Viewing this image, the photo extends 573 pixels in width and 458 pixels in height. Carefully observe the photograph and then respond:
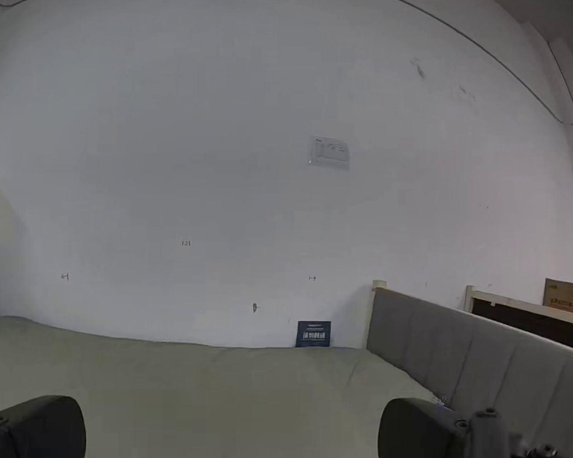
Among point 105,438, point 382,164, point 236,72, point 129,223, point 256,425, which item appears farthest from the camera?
point 382,164

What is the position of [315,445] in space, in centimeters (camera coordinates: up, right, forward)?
(-49.0, 9.3, 46.9)

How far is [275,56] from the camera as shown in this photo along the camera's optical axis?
1.297m

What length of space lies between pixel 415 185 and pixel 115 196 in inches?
62.67

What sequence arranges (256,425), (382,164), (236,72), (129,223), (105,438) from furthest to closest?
(382,164) → (236,72) → (129,223) → (256,425) → (105,438)

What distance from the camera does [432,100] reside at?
1563 millimetres

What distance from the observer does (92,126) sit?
3.407 feet

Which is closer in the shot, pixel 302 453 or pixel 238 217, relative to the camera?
pixel 302 453

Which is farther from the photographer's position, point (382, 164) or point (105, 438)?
point (382, 164)

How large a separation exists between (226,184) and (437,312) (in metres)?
1.004

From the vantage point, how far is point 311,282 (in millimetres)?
1243

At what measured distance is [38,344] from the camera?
64.1cm

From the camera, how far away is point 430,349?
0.763 m

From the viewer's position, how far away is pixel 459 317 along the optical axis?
69.0cm

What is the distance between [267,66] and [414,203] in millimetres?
1090

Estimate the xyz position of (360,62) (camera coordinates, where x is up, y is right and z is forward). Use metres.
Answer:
(1.043, 0.497, 1.433)

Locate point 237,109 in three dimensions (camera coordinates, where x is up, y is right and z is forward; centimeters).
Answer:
(60.2, -22.0, 122.2)

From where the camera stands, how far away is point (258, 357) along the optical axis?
97.6cm

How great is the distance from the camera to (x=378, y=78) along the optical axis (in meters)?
1.455

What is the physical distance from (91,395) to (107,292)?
628mm

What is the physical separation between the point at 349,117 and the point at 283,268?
2.912 ft

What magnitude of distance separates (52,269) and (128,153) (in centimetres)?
70.3

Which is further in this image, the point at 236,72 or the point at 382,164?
the point at 382,164
